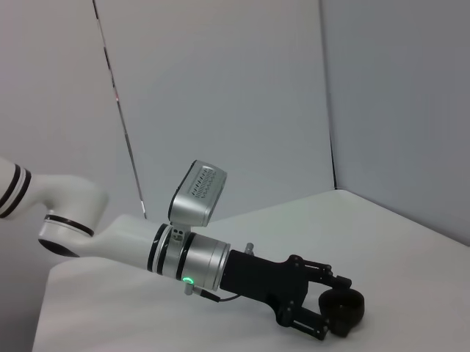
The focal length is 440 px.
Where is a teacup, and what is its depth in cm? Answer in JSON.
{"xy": [344, 308], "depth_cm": 49.4}
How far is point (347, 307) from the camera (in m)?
0.50
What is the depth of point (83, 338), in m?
0.56
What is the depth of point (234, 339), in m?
0.51
